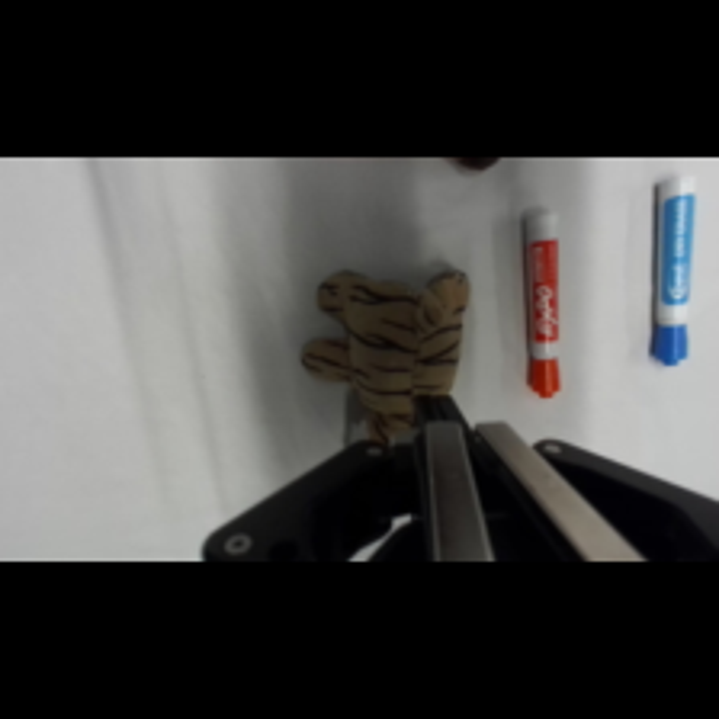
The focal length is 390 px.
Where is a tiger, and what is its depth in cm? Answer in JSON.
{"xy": [399, 345], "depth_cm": 20.4}
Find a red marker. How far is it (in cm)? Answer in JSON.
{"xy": [540, 226], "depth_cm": 24.4}
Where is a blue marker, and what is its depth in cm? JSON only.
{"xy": [678, 197], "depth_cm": 24.8}
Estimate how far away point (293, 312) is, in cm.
25.5
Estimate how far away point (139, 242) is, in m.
0.238
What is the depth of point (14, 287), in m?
0.238
